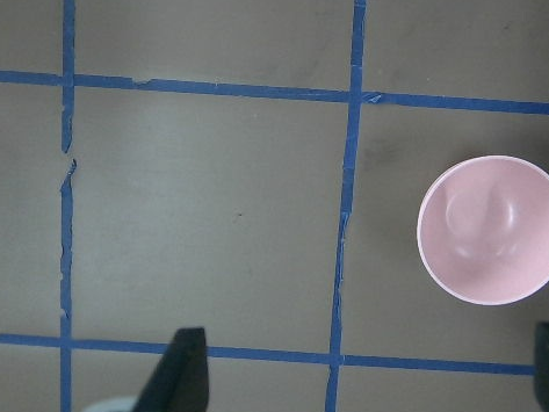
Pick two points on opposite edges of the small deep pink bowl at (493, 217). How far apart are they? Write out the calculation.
Actual size ≈ 11.8 cm
Edges: (493, 156), (493, 304)
Size in the image = 304 - 156 = 148 px
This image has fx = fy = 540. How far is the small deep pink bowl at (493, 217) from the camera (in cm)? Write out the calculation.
Depth = focal length × actual size / size in the image = 540 × 11.8 / 148 = 43.1 cm
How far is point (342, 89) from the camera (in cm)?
45.8
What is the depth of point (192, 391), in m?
0.13
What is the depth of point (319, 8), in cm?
44.9
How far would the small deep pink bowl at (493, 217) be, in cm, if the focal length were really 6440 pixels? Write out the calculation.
Depth = focal length × actual size / size in the image = 6440 × 11.8 / 148 = 513.5 cm
